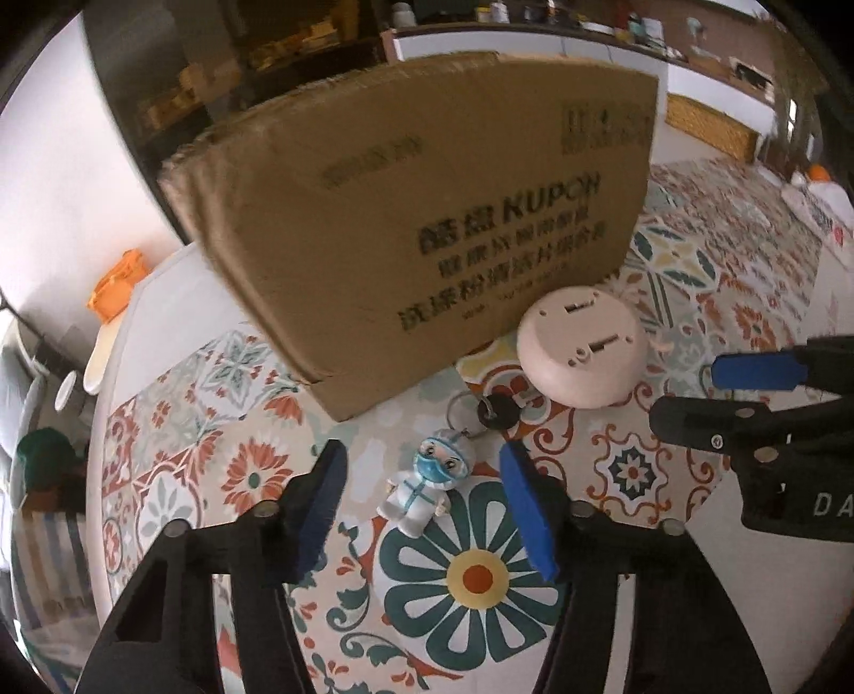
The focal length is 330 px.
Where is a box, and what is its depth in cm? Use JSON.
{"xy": [427, 225], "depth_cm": 11.1}
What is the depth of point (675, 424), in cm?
9.5
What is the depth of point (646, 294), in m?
0.196
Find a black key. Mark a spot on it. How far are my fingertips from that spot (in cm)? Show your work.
Where the fingertips would meet: at (423, 448), depth ≈ 13.1 cm
Black key: at (496, 412), depth ≈ 16.3 cm
Forward = object depth - fingertip depth = 16.3 - 13.1 = 3.2 cm
Right of the fingertips ≈ 3.7 cm
Down from the fingertips ≈ -0.9 cm
Distance = √(forward² + right² + down²) = √(3.2² + 3.7² + (-0.9)²) = 5.0 cm
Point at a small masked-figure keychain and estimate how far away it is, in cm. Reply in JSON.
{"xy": [429, 483], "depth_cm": 13.3}
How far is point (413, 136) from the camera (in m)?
0.083
